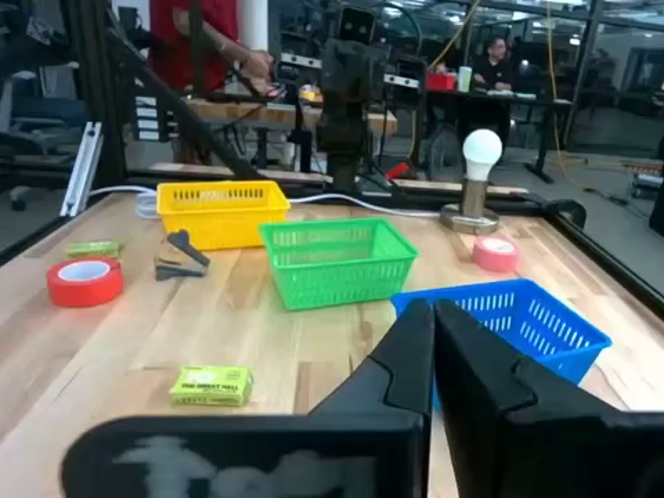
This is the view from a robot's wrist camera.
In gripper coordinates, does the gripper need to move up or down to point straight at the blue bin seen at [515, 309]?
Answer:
To aim directly at the blue bin seen at [515, 309], the end effector must shift, in its own frame, down.
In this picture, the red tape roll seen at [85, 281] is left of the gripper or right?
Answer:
I'm going with left.
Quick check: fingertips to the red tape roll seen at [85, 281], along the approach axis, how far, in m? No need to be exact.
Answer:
About 0.29 m along the axis.
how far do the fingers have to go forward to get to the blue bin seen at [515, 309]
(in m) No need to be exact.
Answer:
0.30 m more.
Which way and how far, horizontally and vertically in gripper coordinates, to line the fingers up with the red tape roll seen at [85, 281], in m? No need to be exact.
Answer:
Shift 0.31 m to the left and 0.12 m down.
